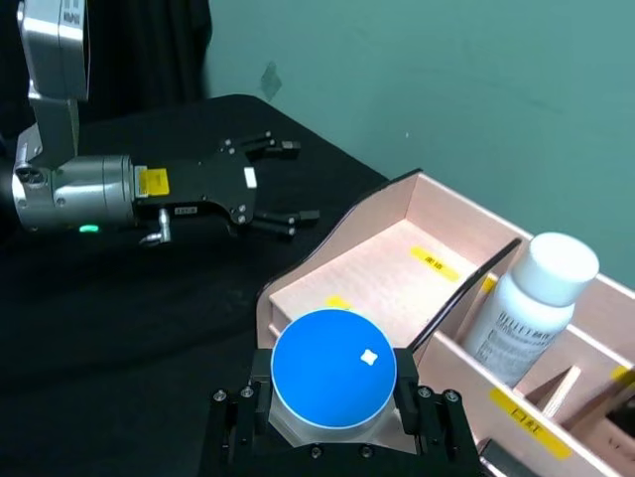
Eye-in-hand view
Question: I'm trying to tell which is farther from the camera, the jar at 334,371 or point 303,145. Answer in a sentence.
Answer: Point 303,145 is further away.

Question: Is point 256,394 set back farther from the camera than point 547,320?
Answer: no

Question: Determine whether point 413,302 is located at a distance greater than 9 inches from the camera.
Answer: yes

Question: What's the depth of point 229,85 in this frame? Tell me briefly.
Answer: Approximately 35.2 inches.

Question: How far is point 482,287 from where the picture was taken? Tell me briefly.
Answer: Depth: 11.5 inches.

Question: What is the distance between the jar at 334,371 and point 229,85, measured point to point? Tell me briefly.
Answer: Approximately 34.3 inches.

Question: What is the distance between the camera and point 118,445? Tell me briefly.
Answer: 11.5 inches from the camera.

